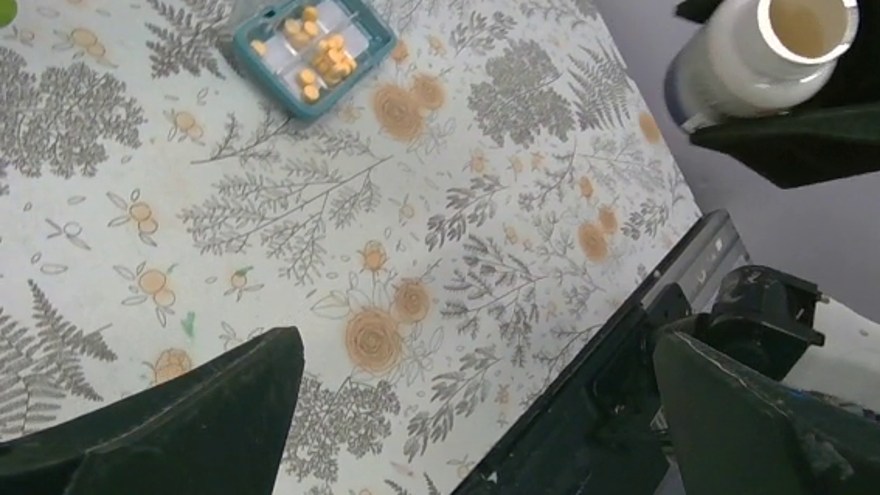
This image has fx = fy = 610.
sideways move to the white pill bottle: 0.101 meters to the right
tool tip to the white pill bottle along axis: 0.116 meters
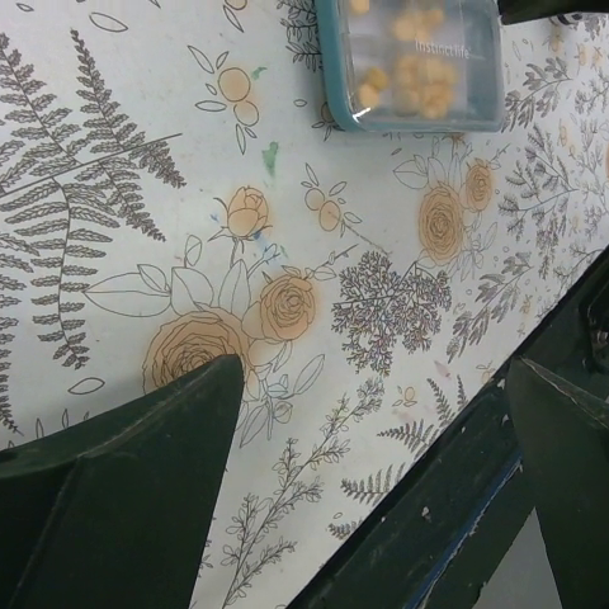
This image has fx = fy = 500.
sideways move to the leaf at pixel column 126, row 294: 0.077 meters to the left
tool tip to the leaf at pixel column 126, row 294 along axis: 0.018 meters
